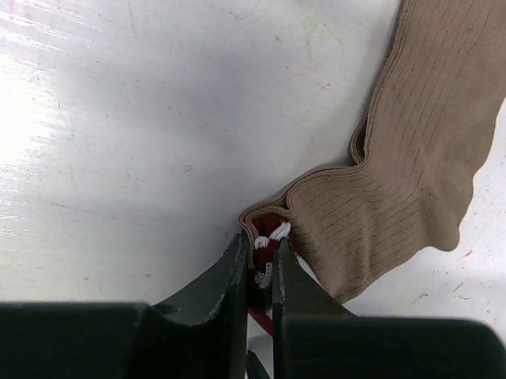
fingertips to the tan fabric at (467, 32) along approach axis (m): 0.069
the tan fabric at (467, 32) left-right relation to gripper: right
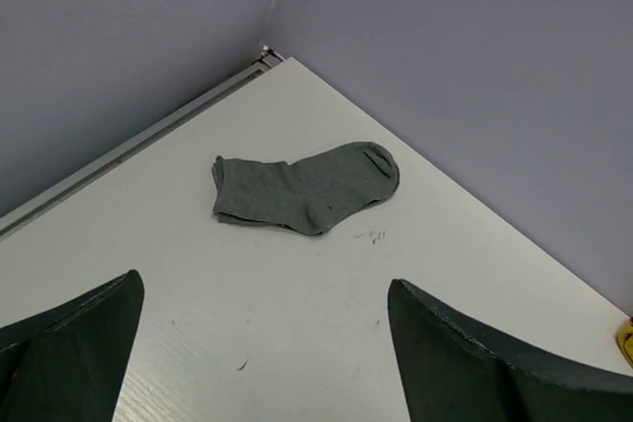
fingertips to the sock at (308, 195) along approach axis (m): 0.252
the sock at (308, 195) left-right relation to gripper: right
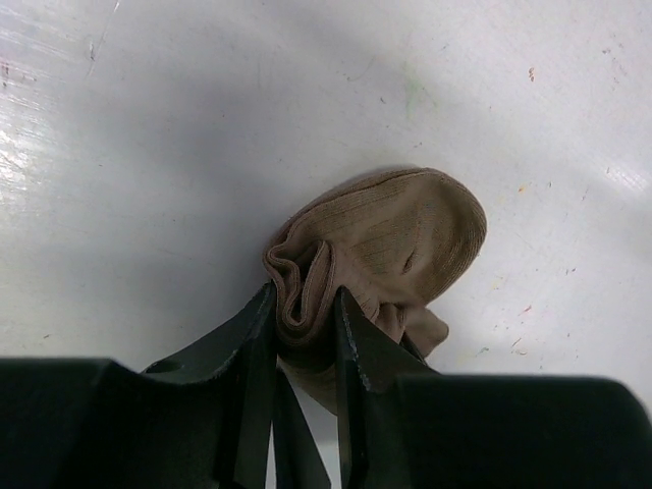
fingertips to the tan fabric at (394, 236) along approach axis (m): 0.031
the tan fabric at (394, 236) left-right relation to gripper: right
